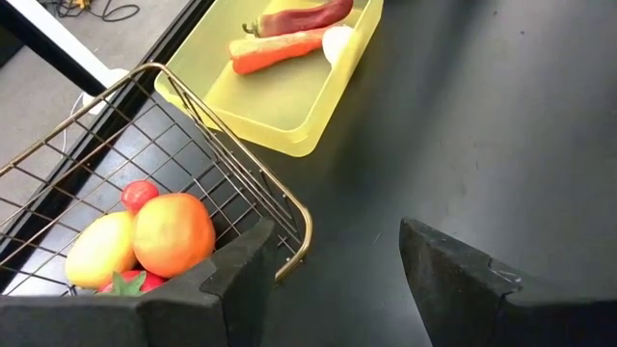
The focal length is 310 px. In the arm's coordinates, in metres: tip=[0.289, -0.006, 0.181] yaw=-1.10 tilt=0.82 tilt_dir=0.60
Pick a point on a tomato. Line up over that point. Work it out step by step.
Tomato: pixel (140, 191)
Spot straight below the gripper: (353, 292)
Offset right in the image ≈ -0.198 m
Offset up in the image ≈ 0.091 m
Image right, in the arm's axes = (cos(yaw), sin(yaw)) = (cos(-1.10), sin(-1.10)) = (0.454, -0.891)
Image up, in the arm's axes = (-sin(yaw), cos(yaw)) = (0.891, 0.454)
Move = offset right · image right + offset up · image up = -0.198 · (0.454, -0.891) + 0.091 · (0.891, 0.454) = (-0.009, 0.218) m
Target = tip + move = (0.289, -0.006) + (-0.009, 0.218) = (0.280, 0.212) m
Distance to move = √((-0.009)² + 0.218²) = 0.218 m
Lined up already (within 0.02 m)? 0.218 ≥ 0.02, so no
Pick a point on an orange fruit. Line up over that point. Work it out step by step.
Orange fruit: pixel (174, 236)
Spot straight below the gripper: (353, 292)
Offset right in the image ≈ -0.146 m
Offset up in the image ≈ 0.040 m
Image right, in the arm's axes = (cos(yaw), sin(yaw)) = (cos(-1.10), sin(-1.10)) = (0.454, -0.891)
Image up, in the arm's axes = (-sin(yaw), cos(yaw)) = (0.891, 0.454)
Move = offset right · image right + offset up · image up = -0.146 · (0.454, -0.891) + 0.040 · (0.891, 0.454) = (-0.031, 0.148) m
Target = tip + move = (0.289, -0.006) + (-0.031, 0.148) = (0.258, 0.142) m
Distance to move = √((-0.031)² + 0.148²) = 0.151 m
Lined up already (within 0.02 m)? 0.151 ≥ 0.02, so no
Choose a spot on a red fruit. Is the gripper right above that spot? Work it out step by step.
Red fruit: pixel (125, 285)
Spot straight below the gripper: (353, 292)
Offset right in the image ≈ -0.183 m
Offset up in the image ≈ 0.002 m
Image right, in the arm's axes = (cos(yaw), sin(yaw)) = (cos(-1.10), sin(-1.10)) = (0.454, -0.891)
Image up, in the arm's axes = (-sin(yaw), cos(yaw)) = (0.891, 0.454)
Move = offset right · image right + offset up · image up = -0.183 · (0.454, -0.891) + 0.002 · (0.891, 0.454) = (-0.081, 0.164) m
Target = tip + move = (0.289, -0.006) + (-0.081, 0.164) = (0.208, 0.158) m
Distance to move = √((-0.081)² + 0.164²) = 0.183 m
Lined up (within 0.02 m)? 0.183 ≥ 0.02, so no
